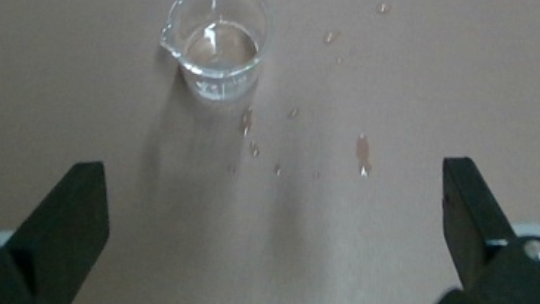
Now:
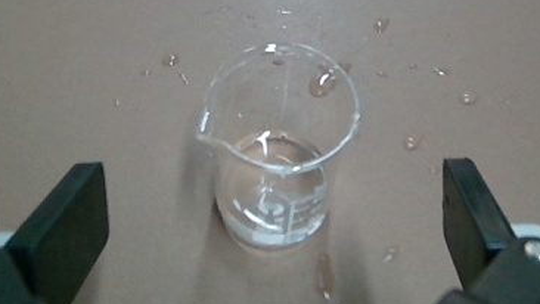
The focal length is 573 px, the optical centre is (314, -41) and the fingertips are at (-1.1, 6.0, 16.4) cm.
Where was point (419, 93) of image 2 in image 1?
out of view
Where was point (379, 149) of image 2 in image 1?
[304, 39]
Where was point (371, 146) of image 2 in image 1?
[297, 36]
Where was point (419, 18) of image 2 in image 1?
out of view
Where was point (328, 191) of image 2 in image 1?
[259, 63]
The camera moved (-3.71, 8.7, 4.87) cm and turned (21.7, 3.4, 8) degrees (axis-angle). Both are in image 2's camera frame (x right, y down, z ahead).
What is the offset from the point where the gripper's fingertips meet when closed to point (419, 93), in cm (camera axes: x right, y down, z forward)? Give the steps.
Match in image 1: out of view, so can't triangulate
Estimated depth ≈ 26.9 cm
Right of the camera = (x - centre x) * depth / focal length = (419 - 314) * 26.9 / 573 = 4.9 cm
Down from the camera = (y - centre y) * depth / focal length = (93 - (-41)) * 26.9 / 573 = 6.3 cm
Offset = (right, down, depth) - fingertips = (4.9, 6.3, 26.9) - (-1.1, 6.0, 16.4) = (6.0, 0.3, 10.5) cm
Would closing now pinch that exact spot? no
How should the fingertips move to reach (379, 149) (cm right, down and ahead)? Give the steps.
Match in image 1: (304, 39)
Lens distortion: small
With the camera's turn undone = (304, 39) rotated by (-21.7, -3.4, -8) degrees = (295, 288)
Parallax in y = 288 - 149 = 139 px
Pixels from centre = 288 - (-41) = 329 px
Depth = (focal length * move down - pixels from centre * move ahead) / parallax = (573 * 8.7 - 329 * 4.87) / 139 = (4985.1 - 1602.23) / 139 = 3382.87 / 139 = 24.3 cm
Right of the camera = (x - centre x) * depth / focal length = (379 - 314) * 24.3 / 573 = 2.8 cm
Down from the camera = (y - centre y) * depth / focal length = (149 - (-41)) * 24.3 / 573 = 8.1 cm
Offset = (right, down, depth) - fingertips = (2.8, 8.1, 24.3) - (-1.1, 6.0, 16.4) = (3.9, 2.1, 7.9) cm
Would closing now pinch that exact spot? no
